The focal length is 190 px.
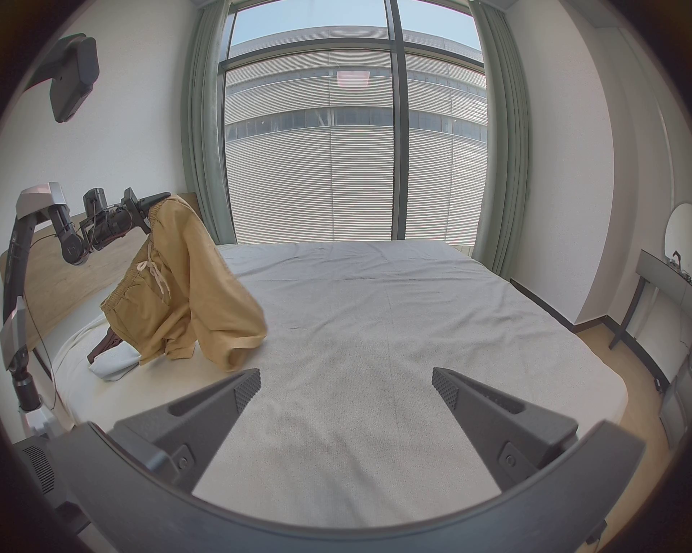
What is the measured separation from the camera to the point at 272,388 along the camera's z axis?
0.329m

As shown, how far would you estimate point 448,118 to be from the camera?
1.052m

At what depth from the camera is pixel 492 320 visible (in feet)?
1.568

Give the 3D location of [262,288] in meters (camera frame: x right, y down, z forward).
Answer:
(-0.334, 0.047, 0.712)

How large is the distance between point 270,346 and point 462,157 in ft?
5.653

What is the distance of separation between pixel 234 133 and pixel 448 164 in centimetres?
175.1

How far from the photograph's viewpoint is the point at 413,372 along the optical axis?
1.137ft

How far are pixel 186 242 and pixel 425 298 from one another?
2.296 feet

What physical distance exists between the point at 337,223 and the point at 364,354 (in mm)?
1235

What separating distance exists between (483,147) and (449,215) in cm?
66.1

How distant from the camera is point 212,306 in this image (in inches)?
13.66

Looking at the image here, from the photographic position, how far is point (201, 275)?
331 millimetres

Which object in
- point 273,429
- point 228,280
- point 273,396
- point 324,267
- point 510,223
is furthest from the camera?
point 510,223

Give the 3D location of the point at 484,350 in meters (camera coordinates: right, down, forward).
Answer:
(0.340, 0.180, 0.374)

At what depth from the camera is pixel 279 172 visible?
4.298 feet

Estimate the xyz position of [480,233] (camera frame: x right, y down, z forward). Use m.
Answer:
(1.095, -0.348, 1.293)

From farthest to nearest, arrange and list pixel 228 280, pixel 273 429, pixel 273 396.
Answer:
pixel 228 280 → pixel 273 396 → pixel 273 429

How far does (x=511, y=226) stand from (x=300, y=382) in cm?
180.3

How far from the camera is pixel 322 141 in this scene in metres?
1.227

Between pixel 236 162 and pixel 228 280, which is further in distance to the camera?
pixel 236 162

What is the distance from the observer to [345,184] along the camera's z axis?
4.468 feet

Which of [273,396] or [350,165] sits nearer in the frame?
[273,396]
